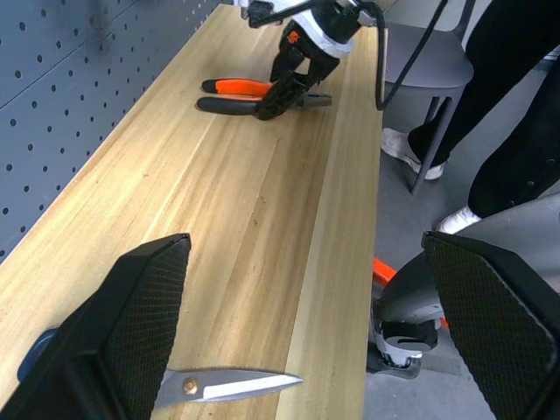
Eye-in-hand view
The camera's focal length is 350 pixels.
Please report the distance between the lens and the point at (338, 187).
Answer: 32 cm
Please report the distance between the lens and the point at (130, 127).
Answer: 36 cm
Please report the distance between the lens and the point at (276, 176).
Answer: 33 cm
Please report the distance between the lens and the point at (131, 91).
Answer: 39 cm
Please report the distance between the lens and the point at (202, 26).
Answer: 50 cm
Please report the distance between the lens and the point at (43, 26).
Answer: 26 cm
